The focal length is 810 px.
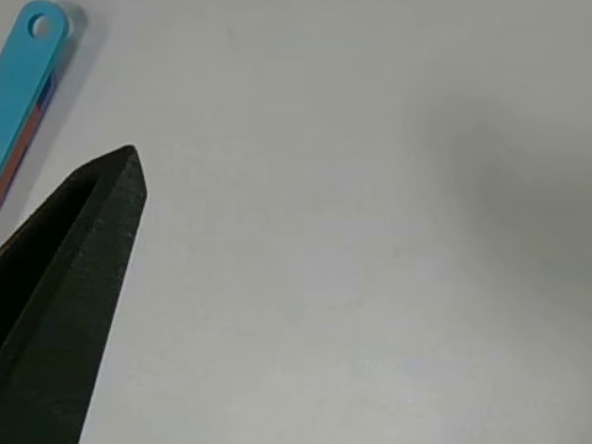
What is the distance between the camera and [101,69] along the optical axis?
31.0 centimetres

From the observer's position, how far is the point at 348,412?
0.273 meters

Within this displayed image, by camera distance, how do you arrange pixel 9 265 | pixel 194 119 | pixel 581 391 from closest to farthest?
pixel 9 265
pixel 581 391
pixel 194 119

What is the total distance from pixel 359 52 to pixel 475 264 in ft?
0.279

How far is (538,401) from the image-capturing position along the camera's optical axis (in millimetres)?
255

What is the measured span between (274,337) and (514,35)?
133mm

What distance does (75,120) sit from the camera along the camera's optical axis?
0.312 m

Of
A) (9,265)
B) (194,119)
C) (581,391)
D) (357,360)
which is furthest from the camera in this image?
(194,119)

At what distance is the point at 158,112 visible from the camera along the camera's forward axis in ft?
0.991

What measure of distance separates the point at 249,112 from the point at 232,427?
11.1cm

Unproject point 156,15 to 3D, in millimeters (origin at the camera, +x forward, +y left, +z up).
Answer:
(306, 51, 77)

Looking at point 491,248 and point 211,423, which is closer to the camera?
point 491,248

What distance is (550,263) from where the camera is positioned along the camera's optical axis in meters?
0.258

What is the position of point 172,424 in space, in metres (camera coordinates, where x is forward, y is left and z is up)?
(0.291, 0.042, -0.071)

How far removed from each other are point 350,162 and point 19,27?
133 millimetres

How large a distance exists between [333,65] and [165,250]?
0.090 metres

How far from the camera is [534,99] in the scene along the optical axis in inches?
10.38

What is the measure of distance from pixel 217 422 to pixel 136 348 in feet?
0.131

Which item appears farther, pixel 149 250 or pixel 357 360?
pixel 149 250

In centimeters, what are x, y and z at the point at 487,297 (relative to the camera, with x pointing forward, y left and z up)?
(26.3, -6.4, -2.5)

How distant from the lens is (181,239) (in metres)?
0.296

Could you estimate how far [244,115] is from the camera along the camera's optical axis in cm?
29.2

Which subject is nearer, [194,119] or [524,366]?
[524,366]
